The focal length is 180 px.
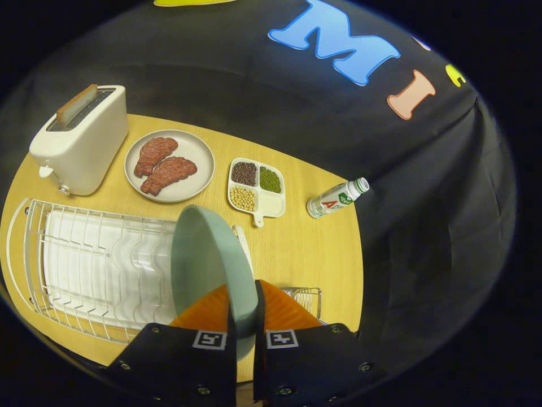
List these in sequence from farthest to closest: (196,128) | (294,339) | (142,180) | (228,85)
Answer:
(196,128)
(228,85)
(142,180)
(294,339)

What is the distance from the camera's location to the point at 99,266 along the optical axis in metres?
0.195

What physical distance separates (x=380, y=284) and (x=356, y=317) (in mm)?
464

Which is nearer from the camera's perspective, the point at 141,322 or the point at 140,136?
the point at 141,322

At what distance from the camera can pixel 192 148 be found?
0.400 metres

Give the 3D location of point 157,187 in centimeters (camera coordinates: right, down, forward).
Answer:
(-21.9, -3.7, 30.9)

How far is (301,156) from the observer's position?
0.735 metres

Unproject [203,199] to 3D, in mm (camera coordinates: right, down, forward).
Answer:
(-142, -10, 373)

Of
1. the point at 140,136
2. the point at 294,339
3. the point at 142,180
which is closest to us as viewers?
the point at 294,339

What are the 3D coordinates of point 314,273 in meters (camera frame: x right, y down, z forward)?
(0.114, 0.201, 0.433)

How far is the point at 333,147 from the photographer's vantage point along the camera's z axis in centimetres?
68.9

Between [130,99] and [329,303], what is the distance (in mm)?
879

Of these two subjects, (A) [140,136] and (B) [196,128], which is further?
(B) [196,128]

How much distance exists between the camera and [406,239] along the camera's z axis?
72.0 centimetres

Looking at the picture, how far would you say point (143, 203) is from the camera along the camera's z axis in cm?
29.9

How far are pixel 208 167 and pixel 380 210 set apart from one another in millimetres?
833

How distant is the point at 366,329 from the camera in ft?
2.058

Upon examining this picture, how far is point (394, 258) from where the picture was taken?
2.491 ft

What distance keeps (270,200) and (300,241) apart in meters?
0.139

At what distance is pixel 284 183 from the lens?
0.523 metres

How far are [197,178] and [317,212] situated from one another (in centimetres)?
32.2

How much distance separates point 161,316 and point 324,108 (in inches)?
28.79

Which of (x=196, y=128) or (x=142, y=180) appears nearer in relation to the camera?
(x=142, y=180)
